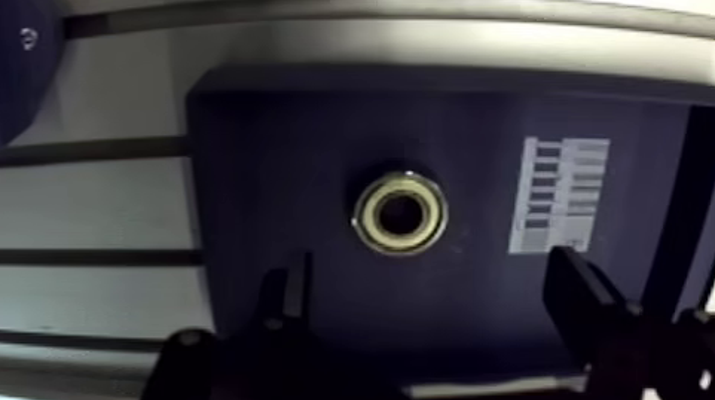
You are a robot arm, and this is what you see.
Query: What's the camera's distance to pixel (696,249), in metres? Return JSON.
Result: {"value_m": 0.204}
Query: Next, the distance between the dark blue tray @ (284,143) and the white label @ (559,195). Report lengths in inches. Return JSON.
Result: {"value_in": 4.2}
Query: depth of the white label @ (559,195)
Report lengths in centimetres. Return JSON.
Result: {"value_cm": 21.5}
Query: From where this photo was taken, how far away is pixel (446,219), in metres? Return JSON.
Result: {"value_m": 0.207}
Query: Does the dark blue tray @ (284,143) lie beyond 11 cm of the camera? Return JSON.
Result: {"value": true}
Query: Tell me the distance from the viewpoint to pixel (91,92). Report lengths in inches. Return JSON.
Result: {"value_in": 7.8}
